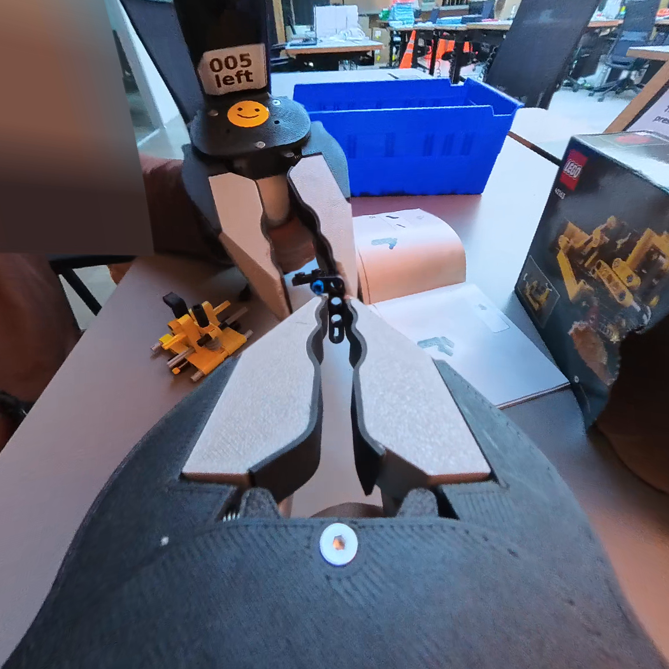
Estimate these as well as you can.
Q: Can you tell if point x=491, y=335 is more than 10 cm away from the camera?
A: yes
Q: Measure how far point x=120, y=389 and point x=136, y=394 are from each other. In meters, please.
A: about 0.013 m
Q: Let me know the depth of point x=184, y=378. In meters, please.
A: about 0.226 m
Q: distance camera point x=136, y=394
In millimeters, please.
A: about 218 mm
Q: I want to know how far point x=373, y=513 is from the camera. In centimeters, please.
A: about 16.1 cm
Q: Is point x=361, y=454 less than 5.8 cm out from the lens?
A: no
